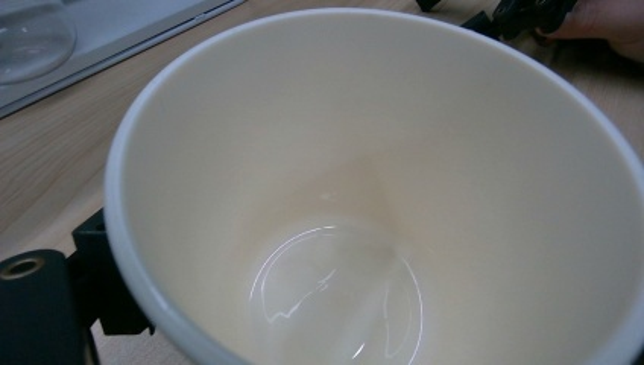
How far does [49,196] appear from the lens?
161 millimetres

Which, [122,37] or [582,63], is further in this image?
[582,63]

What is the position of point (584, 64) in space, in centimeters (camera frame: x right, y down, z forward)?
(20.5, -9.2, 25.6)

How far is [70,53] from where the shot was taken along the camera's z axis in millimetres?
204

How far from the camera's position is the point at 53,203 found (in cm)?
16.0

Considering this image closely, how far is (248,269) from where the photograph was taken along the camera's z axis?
0.415ft

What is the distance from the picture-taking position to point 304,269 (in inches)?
5.21

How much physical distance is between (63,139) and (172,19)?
12.3 cm

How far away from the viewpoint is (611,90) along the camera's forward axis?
0.773ft

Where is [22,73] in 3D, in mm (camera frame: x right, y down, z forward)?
(-173, -63, 188)

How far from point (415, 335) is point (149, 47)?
26.0 centimetres

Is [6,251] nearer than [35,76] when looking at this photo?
Yes

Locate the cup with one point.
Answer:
[365,198]

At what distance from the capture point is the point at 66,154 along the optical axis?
0.586ft

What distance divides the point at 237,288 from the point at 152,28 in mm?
215

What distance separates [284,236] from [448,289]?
0.221ft

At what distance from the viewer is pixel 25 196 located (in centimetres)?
16.1

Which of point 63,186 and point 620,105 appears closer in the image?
point 63,186
